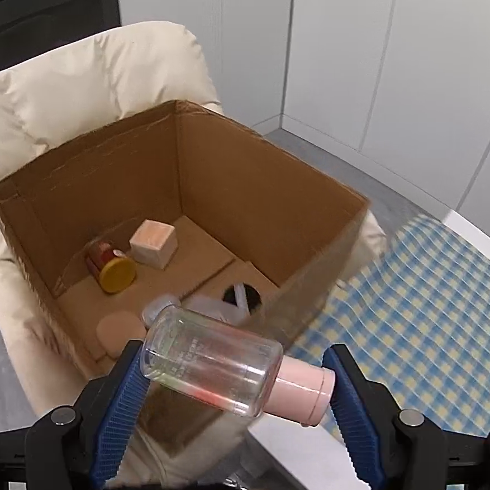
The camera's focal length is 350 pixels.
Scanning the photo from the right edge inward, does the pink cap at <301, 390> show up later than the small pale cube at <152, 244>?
no
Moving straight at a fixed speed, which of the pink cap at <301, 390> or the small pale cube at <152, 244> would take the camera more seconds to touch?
the small pale cube
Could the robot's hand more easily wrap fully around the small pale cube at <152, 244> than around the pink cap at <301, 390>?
no
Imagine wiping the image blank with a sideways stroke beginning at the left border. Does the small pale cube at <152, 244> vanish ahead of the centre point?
yes
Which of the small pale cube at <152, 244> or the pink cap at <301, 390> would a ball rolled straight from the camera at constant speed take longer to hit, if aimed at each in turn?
the small pale cube
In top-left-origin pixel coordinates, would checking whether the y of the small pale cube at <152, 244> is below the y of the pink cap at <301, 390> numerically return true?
yes
